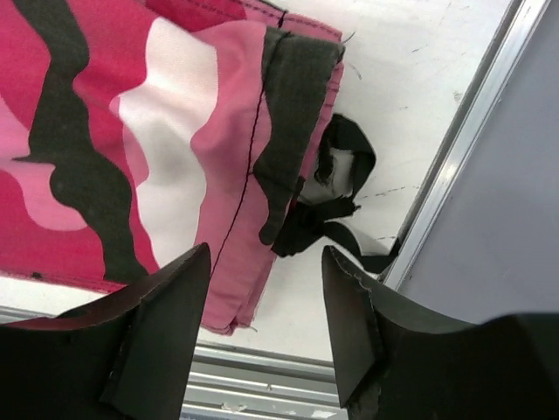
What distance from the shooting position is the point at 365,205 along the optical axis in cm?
19.2

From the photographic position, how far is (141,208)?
0.193 metres

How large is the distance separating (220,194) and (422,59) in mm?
112

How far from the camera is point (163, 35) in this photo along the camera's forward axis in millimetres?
143

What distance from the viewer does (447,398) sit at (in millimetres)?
47

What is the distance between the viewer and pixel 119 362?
65 mm

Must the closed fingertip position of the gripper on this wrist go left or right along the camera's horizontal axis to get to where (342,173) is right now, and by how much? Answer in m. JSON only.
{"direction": "right", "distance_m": 0.039}

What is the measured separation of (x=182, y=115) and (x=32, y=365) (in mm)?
130

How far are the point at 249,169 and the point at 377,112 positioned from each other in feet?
0.222

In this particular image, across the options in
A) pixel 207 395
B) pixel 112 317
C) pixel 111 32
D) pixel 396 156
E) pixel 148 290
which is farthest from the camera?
pixel 207 395

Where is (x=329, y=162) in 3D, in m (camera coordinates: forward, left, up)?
(0.177, -0.026, 0.027)

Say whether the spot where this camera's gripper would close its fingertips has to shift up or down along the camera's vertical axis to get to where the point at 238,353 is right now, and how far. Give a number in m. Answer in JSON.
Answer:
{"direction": "down", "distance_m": 0.097}

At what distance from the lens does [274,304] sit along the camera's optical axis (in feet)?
0.759

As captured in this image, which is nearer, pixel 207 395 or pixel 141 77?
pixel 141 77

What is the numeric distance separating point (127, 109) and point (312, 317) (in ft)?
0.558

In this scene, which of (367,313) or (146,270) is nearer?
(367,313)

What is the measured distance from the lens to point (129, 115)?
162 millimetres

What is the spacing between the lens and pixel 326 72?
133mm

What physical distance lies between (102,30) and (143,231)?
0.104 meters

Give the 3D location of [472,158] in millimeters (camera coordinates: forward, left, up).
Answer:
(190, -107, 31)

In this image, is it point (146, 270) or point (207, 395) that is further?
point (207, 395)

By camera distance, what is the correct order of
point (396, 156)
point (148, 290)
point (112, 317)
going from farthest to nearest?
1. point (396, 156)
2. point (148, 290)
3. point (112, 317)

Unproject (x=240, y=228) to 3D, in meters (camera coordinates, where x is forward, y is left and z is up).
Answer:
(0.178, 0.020, -0.008)

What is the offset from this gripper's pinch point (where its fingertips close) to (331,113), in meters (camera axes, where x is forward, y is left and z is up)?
(0.003, -0.029, 0.061)

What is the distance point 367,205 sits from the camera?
0.192m

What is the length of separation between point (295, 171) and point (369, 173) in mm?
47

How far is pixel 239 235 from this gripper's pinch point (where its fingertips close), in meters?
0.035
